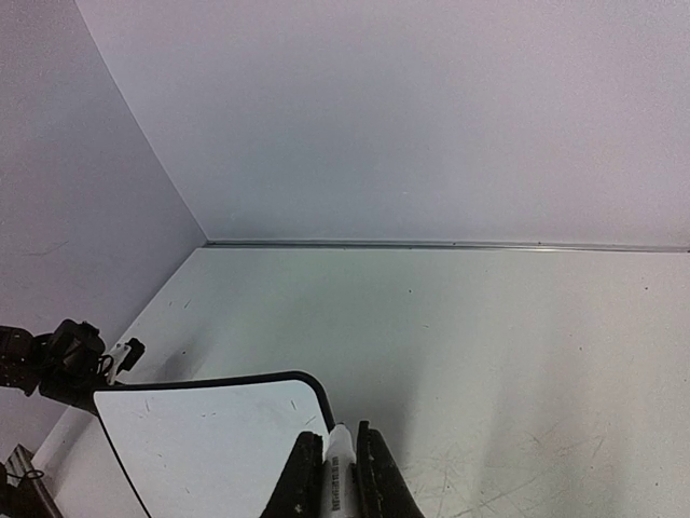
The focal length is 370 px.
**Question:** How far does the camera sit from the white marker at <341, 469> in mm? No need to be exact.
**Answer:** about 78 mm

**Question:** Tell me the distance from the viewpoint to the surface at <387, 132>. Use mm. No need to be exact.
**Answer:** about 560 mm

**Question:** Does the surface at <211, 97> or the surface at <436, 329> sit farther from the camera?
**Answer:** the surface at <211, 97>

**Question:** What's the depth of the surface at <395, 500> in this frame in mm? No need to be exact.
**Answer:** about 60 mm

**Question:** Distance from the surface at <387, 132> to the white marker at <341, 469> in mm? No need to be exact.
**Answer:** about 548 mm

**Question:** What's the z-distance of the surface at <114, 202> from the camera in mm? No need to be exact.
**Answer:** about 774 mm

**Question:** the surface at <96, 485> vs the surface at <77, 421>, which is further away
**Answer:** the surface at <77, 421>

